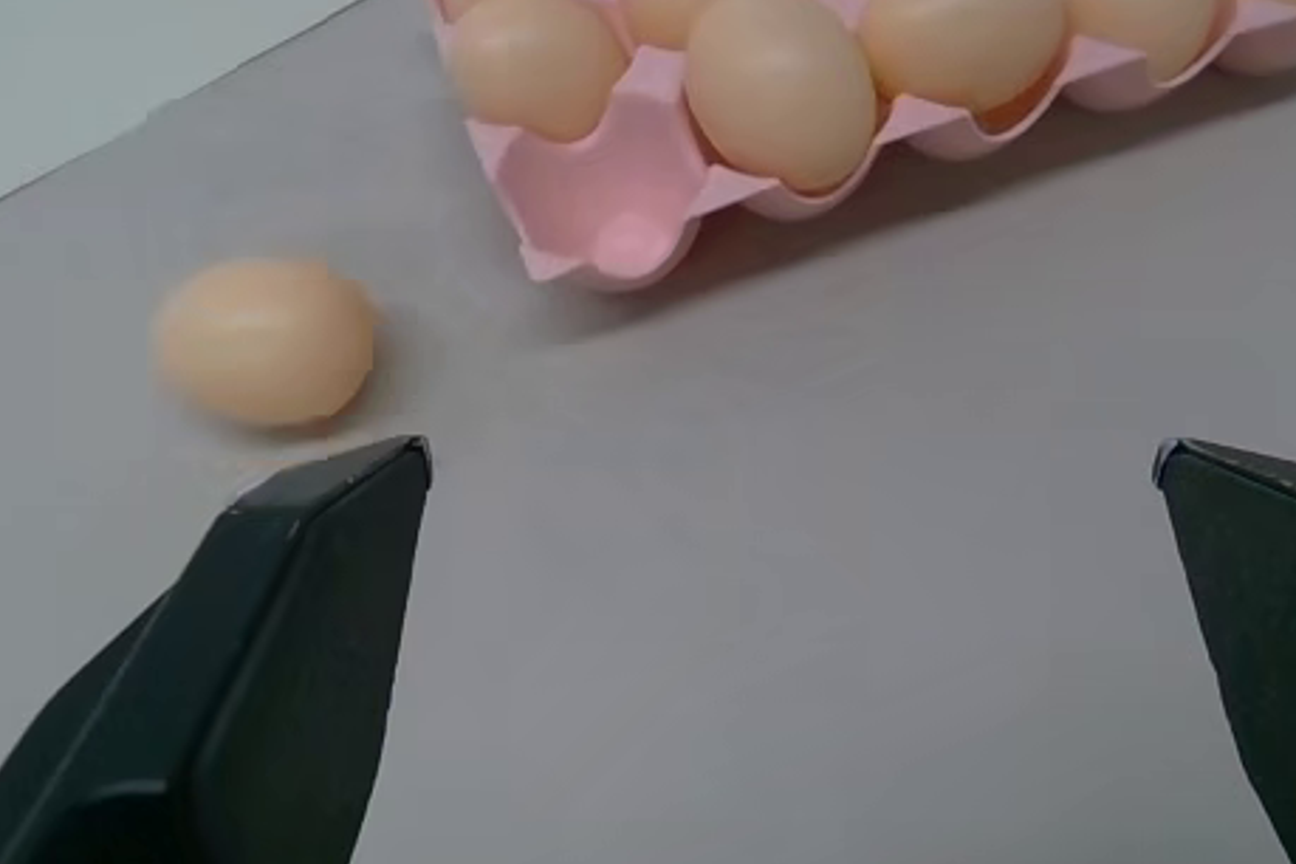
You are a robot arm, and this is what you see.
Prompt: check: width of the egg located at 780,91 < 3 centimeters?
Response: no

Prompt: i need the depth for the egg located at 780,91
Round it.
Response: approximately 24 centimeters

